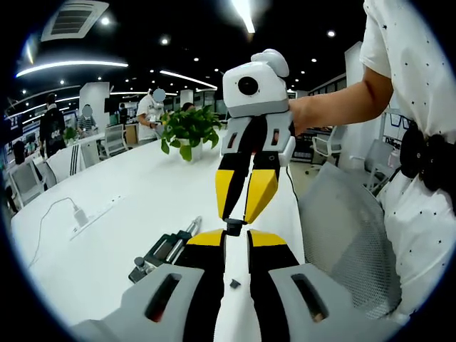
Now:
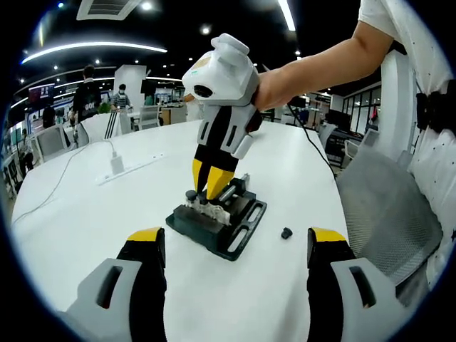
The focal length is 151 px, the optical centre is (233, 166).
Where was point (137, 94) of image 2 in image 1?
[102, 113]
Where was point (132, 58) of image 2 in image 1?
[95, 76]
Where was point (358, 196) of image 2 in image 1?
[318, 226]
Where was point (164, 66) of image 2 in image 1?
[127, 80]
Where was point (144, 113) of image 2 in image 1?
[109, 134]
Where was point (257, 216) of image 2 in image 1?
hidden
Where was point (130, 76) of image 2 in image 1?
[94, 94]
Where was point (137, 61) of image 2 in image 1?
[100, 78]
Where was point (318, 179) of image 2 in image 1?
[277, 204]
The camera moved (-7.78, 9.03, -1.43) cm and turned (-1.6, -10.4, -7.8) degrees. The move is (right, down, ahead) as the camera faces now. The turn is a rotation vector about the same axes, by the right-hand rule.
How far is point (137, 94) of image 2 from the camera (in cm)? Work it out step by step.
In image 1: (102, 113)
Lens distortion: too large to triangulate
Estimated depth ≈ 391.6 cm
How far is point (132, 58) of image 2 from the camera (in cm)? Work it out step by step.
In image 1: (95, 76)
Lens distortion: too large to triangulate
Estimated depth ≈ 310.1 cm
